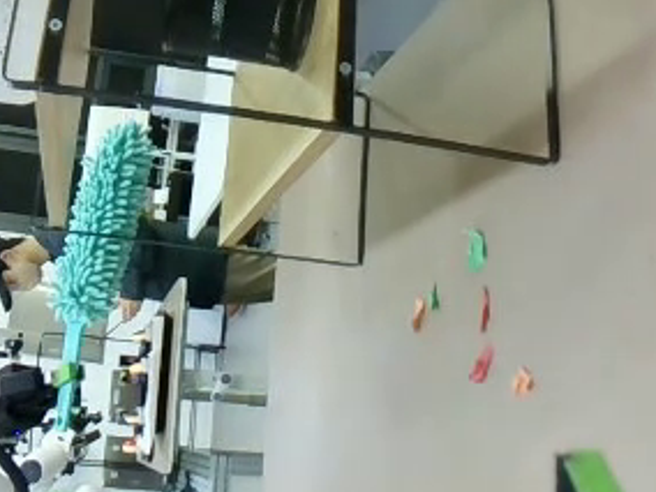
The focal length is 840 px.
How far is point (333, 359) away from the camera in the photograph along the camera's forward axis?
0.974m

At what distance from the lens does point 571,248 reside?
52.0 centimetres

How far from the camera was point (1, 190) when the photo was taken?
213.09 inches

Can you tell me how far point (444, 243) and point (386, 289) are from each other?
0.457 feet

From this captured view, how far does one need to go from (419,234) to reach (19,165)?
5212 mm

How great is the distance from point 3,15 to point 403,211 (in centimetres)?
44.6

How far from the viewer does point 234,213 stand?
79.9 cm

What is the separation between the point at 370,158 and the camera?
934mm

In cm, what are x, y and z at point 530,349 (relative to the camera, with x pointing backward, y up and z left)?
(-55.7, -7.1, -13.9)

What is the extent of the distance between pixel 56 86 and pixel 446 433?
407 mm

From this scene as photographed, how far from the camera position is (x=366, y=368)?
86.7 cm

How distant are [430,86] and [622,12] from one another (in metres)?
0.311

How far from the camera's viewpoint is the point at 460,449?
25.05 inches

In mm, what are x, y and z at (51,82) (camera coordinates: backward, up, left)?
(-458, 95, 160)

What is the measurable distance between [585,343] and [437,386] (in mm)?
218

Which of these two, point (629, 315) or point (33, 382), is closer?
point (629, 315)

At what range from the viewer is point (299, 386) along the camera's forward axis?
1107 millimetres

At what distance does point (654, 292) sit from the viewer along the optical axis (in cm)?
43.3

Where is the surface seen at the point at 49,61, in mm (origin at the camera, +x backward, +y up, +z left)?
(-457, 107, 162)
